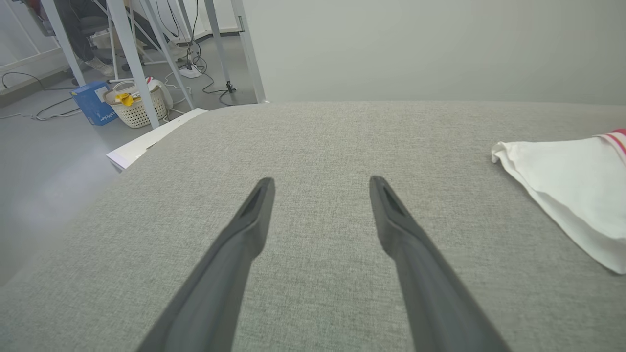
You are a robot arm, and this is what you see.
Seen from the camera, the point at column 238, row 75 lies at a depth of 158 centimeters.
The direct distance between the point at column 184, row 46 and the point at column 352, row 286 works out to 253 centimeters.
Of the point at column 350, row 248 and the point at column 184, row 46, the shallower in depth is the point at column 350, row 248.
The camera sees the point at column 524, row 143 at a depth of 22 centimeters.
